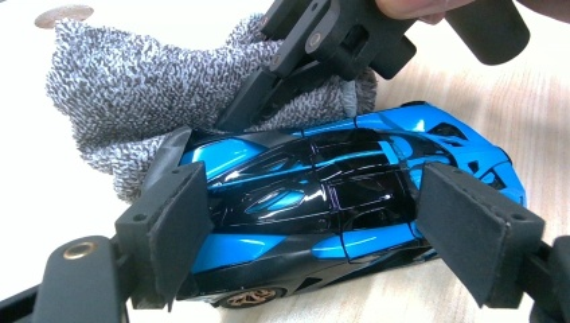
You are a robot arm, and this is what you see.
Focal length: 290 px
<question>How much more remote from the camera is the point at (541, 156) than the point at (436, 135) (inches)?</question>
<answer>about 1.2 inches</answer>
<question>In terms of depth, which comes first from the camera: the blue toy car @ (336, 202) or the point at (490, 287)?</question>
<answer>the point at (490, 287)</answer>
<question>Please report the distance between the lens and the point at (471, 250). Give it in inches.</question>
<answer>about 2.7 inches</answer>
